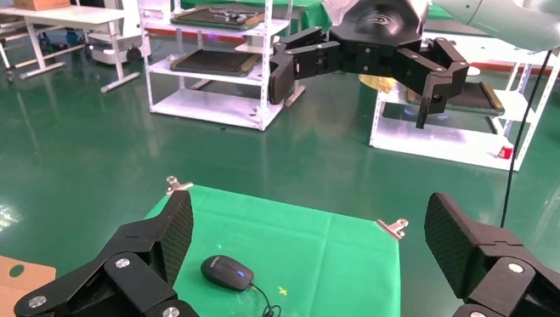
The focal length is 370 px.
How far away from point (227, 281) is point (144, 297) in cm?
61.9

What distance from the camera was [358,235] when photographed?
2.737 ft

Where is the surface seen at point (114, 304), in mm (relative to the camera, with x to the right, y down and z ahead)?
(-46, 40, 100)

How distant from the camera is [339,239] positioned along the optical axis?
82.1 centimetres

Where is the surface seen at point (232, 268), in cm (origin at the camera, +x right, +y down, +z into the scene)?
(-8.9, 20.7, 68.3)

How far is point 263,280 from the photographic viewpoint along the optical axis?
2.342 ft

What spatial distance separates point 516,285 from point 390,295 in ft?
2.167

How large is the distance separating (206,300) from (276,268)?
0.152 metres

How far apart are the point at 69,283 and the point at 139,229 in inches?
1.17

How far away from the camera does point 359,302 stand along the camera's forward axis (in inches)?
26.58

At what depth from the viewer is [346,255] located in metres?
0.780

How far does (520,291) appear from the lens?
3.59 inches

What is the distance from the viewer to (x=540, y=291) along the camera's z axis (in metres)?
0.099

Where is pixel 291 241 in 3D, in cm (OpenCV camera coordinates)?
(2.7, 18.4, 80.7)

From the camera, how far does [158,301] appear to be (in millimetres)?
89

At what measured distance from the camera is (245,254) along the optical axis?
2.520ft

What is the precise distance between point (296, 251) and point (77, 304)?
2.337ft

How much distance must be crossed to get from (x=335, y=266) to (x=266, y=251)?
0.148m
